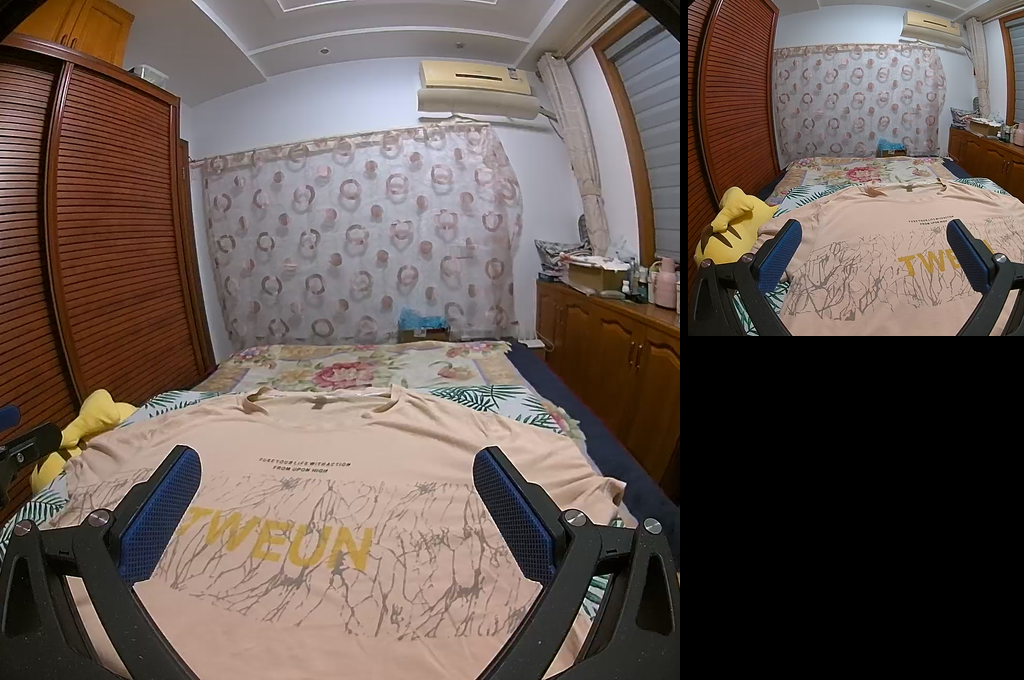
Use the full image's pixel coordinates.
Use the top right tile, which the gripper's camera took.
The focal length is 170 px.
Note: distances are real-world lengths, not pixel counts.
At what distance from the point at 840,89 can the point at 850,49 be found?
0.54m

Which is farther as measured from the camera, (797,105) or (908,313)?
(797,105)

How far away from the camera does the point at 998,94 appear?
1.39 meters

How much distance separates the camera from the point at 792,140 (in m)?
2.07

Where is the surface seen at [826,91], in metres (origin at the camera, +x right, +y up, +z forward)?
(-0.368, 0.901, 1.900)

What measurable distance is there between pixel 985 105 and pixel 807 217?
2.25 meters

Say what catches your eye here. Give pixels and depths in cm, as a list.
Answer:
- plush toy [728,226]: 41.1 cm

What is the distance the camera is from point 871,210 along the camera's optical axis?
1.182ft

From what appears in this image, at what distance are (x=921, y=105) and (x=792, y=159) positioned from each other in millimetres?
1761

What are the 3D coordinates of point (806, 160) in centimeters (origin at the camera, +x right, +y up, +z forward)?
(-42.1, 6.2, 144.2)

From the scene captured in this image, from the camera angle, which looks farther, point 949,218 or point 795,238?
point 949,218

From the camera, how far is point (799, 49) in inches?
66.05

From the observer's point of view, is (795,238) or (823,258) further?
(823,258)

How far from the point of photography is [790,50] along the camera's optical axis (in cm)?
167.1

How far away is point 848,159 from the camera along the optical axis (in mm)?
1550

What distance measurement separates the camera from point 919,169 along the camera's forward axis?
4.221ft

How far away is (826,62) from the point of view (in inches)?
69.74

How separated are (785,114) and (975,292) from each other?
2.24 meters
